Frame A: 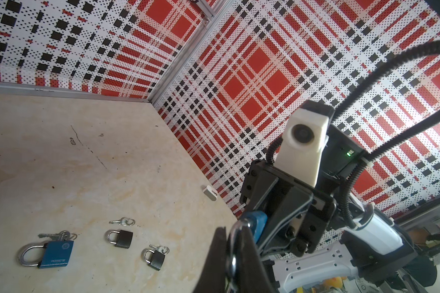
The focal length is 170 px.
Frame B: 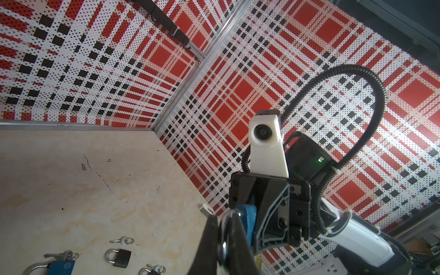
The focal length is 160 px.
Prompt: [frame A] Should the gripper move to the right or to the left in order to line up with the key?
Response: Left

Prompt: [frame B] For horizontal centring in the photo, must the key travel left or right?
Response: Right

